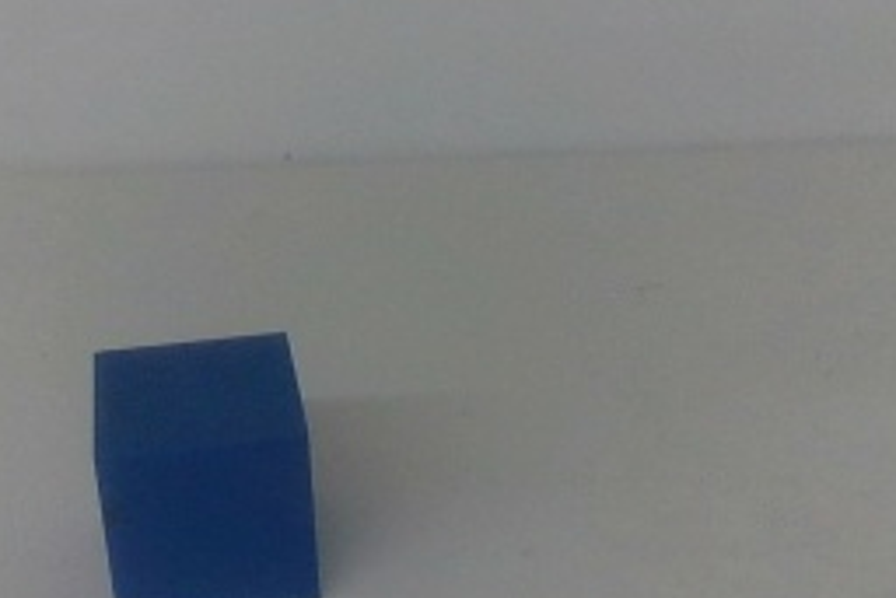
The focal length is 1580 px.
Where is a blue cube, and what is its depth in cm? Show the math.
Position in the image: (204, 484)
Edge pixels: (101, 491), (310, 467)
Apparent size = sqrt((310 - 101)**2 + (491 - 467)**2) = 210 px
Physical size ~ 4.8 cm
Distance = focal length * physical size / apparent size = 1580 * 4.8 / 210 = 36.1 cm
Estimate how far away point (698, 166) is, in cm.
62.3
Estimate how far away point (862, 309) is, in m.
0.51
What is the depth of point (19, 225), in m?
0.61
